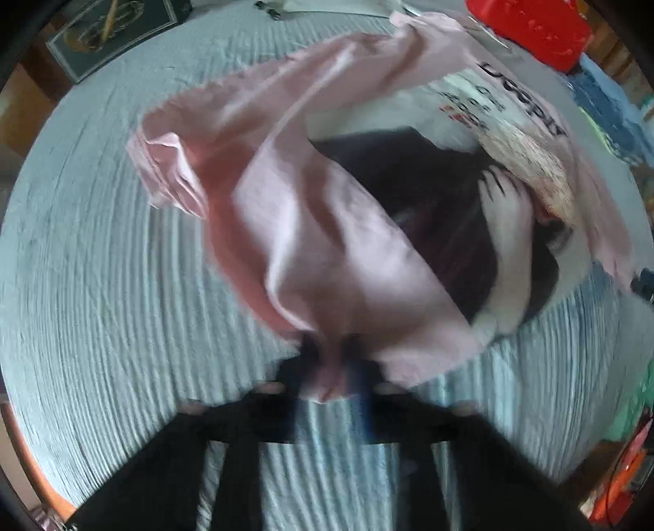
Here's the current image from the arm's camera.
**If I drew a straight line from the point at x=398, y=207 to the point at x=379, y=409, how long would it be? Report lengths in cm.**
10.0 cm

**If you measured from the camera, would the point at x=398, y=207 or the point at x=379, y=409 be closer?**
the point at x=379, y=409

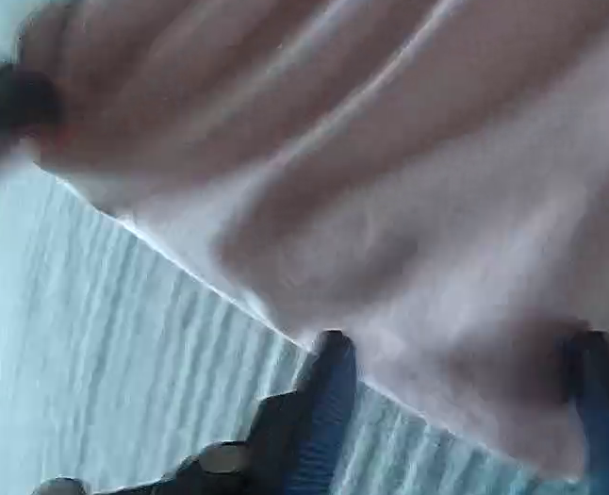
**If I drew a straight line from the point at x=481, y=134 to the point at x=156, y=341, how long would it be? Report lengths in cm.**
12.2 cm

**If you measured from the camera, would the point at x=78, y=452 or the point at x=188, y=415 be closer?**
the point at x=188, y=415

